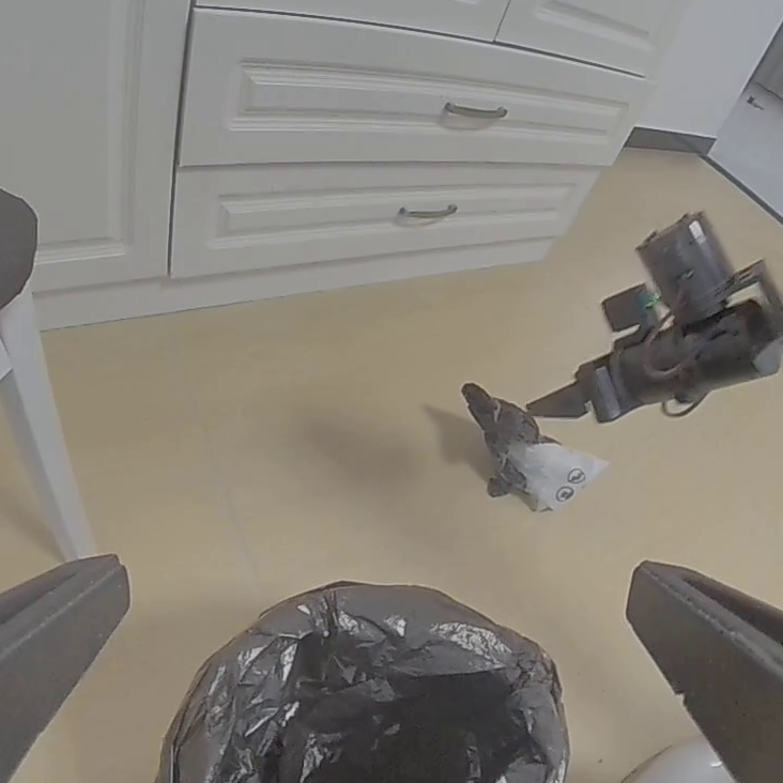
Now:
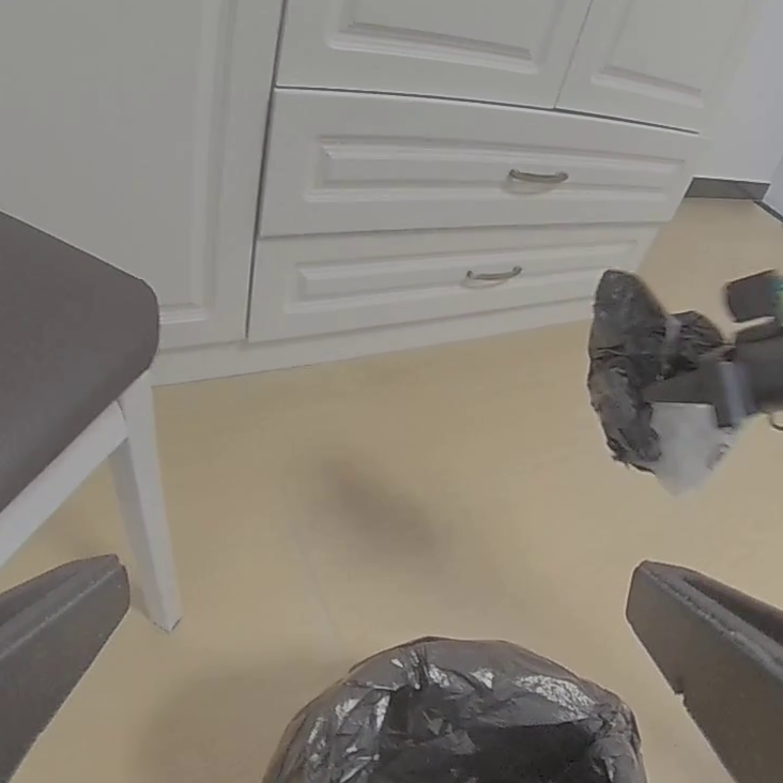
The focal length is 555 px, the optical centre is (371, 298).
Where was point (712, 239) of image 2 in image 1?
[655, 188]
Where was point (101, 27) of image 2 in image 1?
out of view
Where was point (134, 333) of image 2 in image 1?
[6, 254]
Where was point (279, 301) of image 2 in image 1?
[202, 235]
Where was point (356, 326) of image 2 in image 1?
[284, 263]
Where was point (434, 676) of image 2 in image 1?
[344, 623]
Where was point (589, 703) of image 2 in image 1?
[507, 651]
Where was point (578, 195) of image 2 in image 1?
[516, 134]
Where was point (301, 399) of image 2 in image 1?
[226, 338]
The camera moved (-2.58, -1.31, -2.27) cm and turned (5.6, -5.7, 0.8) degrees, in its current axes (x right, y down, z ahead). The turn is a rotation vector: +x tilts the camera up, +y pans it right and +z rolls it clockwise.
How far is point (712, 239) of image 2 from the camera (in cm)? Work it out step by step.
In image 1: (655, 188)
Lens distortion: too large to triangulate
Depth ~ 174.1 cm
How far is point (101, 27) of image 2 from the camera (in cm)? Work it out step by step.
In image 1: out of view, so can't triangulate
Depth ~ 45.0 cm
